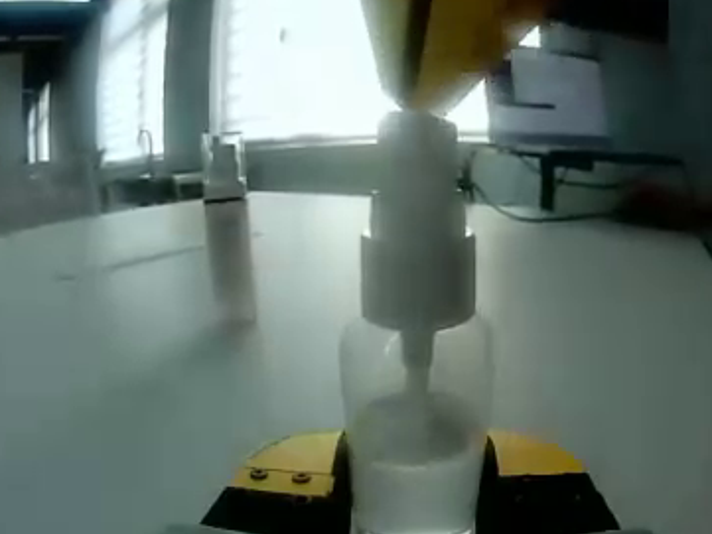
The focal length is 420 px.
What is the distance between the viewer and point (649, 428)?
129 mm

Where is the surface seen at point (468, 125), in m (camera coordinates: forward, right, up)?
(1.266, 0.357, 0.459)

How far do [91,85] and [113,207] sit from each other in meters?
2.241

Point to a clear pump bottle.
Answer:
(415, 448)

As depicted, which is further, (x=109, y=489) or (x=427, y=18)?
(x=109, y=489)

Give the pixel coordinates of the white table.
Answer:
(10, 406)

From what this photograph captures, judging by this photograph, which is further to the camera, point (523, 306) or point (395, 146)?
point (523, 306)

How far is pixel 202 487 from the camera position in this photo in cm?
12.3

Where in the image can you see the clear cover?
[223,168]

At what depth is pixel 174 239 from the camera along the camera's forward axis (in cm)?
56.1

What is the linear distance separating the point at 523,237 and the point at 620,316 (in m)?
0.256

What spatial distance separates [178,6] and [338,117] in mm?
1744

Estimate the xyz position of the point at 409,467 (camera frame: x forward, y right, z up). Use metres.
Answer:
(0.080, 0.010, -0.042)

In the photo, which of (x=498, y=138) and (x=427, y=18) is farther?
(x=498, y=138)

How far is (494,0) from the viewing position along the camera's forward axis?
2.22 inches

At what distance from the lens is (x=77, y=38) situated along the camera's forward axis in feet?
11.666

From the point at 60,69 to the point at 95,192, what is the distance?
468.9cm

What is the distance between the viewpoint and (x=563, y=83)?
2.754ft

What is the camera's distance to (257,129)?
193.2 cm

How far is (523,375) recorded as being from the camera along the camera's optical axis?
0.186 m
